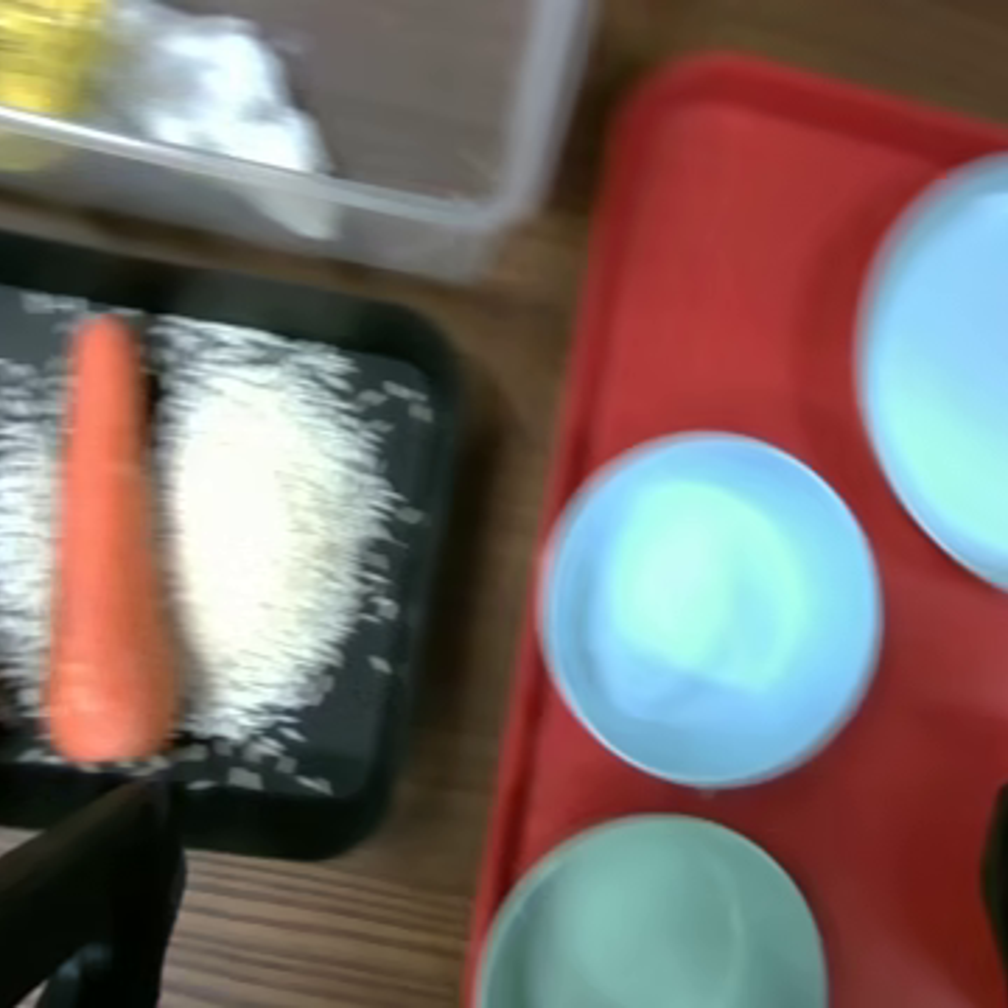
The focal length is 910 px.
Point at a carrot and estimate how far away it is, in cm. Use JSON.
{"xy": [113, 676], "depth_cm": 28.5}
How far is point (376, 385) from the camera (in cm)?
34.2
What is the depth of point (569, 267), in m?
0.361
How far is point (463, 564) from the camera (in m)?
0.346
